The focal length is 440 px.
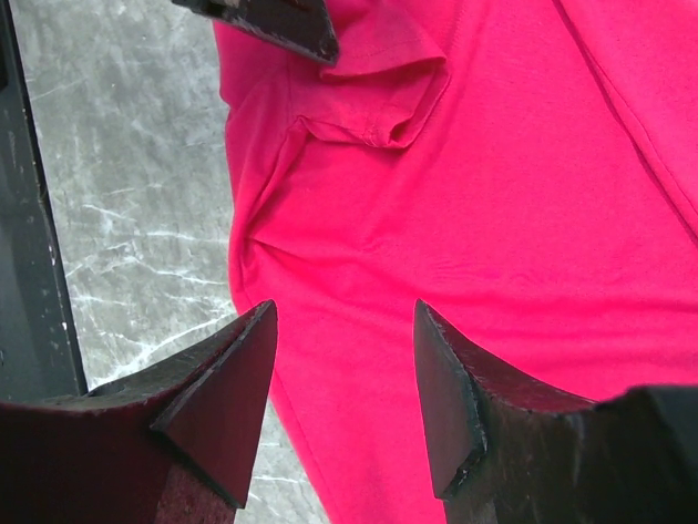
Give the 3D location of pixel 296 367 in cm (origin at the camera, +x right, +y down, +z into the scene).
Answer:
(-3.4, 6.9, 28.5)

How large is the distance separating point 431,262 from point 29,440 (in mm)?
237

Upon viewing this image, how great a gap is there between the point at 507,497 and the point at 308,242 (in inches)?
9.23

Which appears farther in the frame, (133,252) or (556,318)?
(133,252)

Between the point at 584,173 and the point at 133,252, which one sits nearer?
the point at 584,173

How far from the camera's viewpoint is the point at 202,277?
0.315 metres

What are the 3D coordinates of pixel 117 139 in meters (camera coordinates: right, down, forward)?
(-0.180, -0.096, 0.341)

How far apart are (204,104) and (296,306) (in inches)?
6.56

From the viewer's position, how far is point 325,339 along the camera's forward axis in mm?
279

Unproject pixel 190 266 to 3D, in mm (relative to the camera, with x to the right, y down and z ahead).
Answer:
(-115, 3, 318)

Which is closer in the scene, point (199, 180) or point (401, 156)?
point (401, 156)

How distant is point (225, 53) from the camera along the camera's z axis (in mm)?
314

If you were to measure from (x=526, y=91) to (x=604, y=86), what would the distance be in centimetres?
4.2

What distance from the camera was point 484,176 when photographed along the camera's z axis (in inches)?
10.36

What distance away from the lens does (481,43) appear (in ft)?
0.875

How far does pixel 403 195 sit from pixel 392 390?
12.1cm

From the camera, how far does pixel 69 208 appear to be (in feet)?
1.145

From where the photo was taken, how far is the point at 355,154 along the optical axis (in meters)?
0.285

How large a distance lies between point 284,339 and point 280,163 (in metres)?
0.119

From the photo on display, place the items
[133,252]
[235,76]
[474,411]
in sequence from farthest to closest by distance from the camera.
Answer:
1. [133,252]
2. [235,76]
3. [474,411]

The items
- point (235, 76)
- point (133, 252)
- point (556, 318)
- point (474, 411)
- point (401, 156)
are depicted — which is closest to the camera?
point (474, 411)

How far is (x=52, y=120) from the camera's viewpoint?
359 millimetres

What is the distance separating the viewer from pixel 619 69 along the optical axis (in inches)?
9.55
